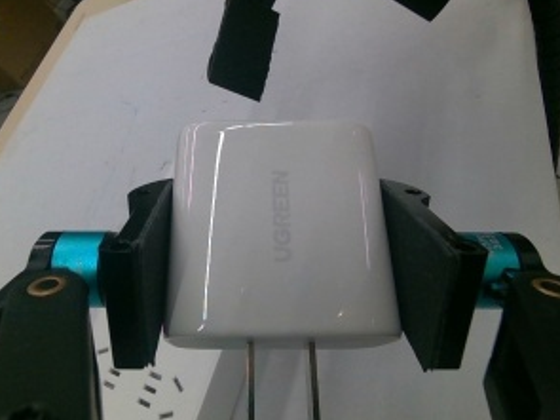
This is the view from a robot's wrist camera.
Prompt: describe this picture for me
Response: A gripper's two black jaws are on either side of a white UGREEN plug-in charger, with its prongs pointing towards the camera side, above a white surface with some dark scraps on it.

Prompt: Is the distance from the camera to point column 29, row 139 greater than the distance to the UGREEN wall charger at column 272, row 236?
Response: Yep.

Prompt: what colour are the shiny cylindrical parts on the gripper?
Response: They're a metallic teal blue.

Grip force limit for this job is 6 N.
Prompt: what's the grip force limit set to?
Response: 6 N

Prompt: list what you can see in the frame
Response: A white charger with metal prongs, two black gripper jaws with coloured metallic joints, a white work surface, black pieces near the top and small dark bits at lower left.

Prompt: Work out which of point column 517, row 73 and point column 0, row 59 is closer to the camera.
Response: point column 517, row 73

Prompt: Work out how far point column 486, row 156 is from the camera's viewpoint. (in centimeters) Number only.
Response: 22.5

Prompt: In this image, which is closer: point column 169, row 113 or point column 215, row 179?
Response: point column 215, row 179

